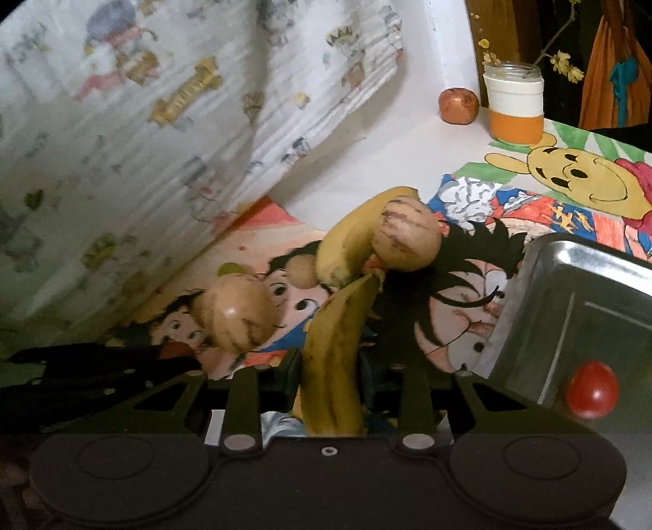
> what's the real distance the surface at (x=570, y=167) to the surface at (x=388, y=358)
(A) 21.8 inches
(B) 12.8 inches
(B) 12.8 inches
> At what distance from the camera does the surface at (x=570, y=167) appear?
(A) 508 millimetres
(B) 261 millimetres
(B) 261 millimetres
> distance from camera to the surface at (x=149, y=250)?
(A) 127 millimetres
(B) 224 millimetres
(B) 224 millimetres
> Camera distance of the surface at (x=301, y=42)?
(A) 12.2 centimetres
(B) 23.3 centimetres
(B) 23.3 centimetres
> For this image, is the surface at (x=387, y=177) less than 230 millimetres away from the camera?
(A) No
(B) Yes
(A) No
